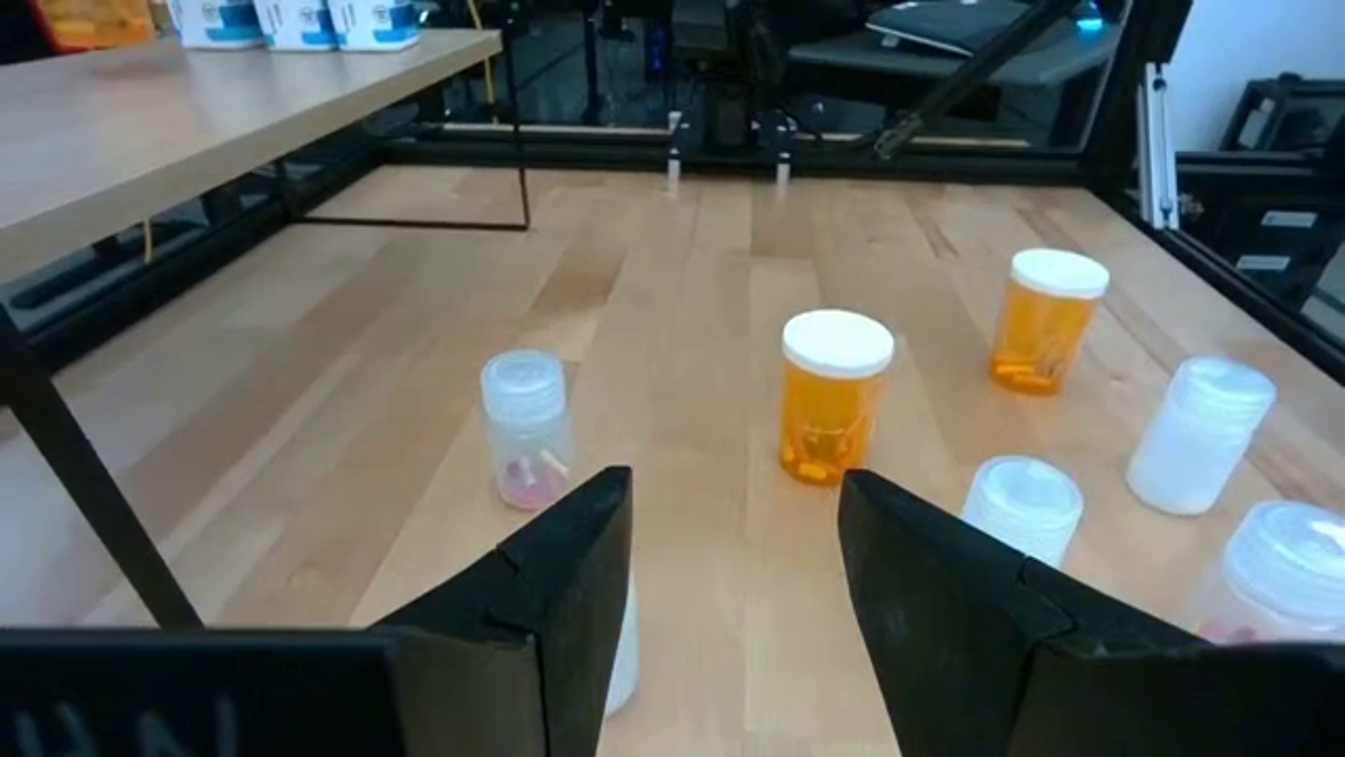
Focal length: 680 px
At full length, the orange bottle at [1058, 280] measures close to 7.4 centimeters.
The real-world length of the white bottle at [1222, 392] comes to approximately 6.7 centimeters.
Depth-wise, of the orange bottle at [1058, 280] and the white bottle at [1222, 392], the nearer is the white bottle.
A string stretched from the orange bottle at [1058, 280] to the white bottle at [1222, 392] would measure 9.5 centimeters.
